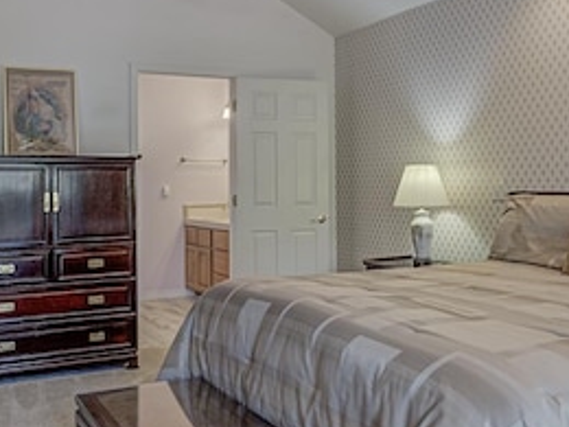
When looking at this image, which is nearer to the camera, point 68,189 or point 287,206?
point 68,189

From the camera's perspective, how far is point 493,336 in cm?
202

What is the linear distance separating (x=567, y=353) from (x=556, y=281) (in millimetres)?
1305

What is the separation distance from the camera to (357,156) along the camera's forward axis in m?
5.85

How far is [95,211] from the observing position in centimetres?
458

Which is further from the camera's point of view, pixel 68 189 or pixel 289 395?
pixel 68 189

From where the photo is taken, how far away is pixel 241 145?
5.41 m

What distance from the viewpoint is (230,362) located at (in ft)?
8.82

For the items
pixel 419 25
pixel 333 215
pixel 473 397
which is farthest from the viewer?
pixel 333 215

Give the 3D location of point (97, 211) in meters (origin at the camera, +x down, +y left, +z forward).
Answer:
(-0.02, 1.16, 4.58)

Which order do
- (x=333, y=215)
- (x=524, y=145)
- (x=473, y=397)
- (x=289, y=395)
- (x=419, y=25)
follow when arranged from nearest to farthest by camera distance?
(x=473, y=397) → (x=289, y=395) → (x=524, y=145) → (x=419, y=25) → (x=333, y=215)

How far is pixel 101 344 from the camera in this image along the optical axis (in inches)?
182

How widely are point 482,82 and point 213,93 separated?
3341 millimetres

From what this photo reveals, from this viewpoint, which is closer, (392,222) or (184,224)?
(392,222)

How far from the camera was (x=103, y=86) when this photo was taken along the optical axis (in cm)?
508

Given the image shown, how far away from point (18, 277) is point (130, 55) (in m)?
1.75

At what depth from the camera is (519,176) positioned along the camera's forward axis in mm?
4288

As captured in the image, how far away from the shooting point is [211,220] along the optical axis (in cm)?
697

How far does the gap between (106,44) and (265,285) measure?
2923mm

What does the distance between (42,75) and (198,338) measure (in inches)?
106

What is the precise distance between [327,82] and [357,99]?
1.13ft

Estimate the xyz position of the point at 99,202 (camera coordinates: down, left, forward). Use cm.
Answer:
(-8, 115, 459)

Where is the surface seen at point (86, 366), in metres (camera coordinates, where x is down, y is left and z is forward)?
(0.92, 1.21, 4.60)
